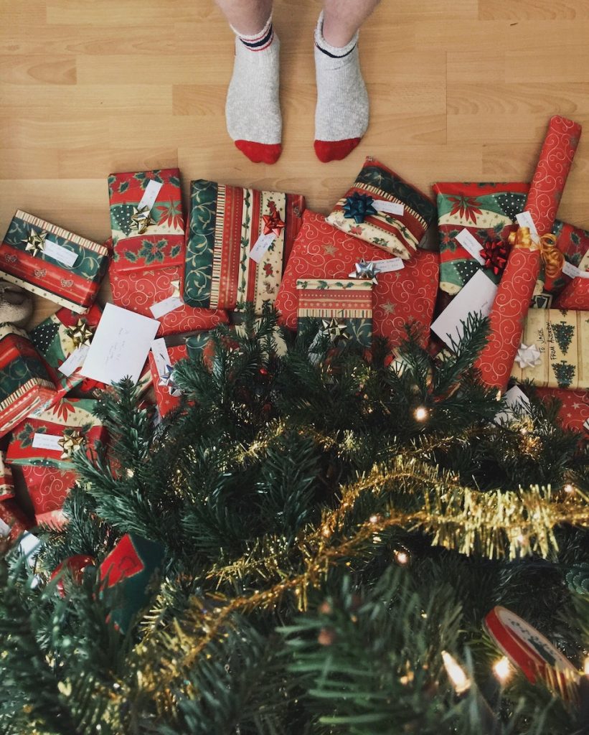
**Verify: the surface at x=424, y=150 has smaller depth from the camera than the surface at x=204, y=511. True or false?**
false

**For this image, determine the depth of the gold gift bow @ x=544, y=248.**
approximately 1.27 m

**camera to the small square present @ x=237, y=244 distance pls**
approximately 1.30 m

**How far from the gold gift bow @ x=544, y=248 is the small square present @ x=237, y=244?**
approximately 0.52 m

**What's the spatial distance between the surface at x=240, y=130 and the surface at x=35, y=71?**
approximately 0.41 m

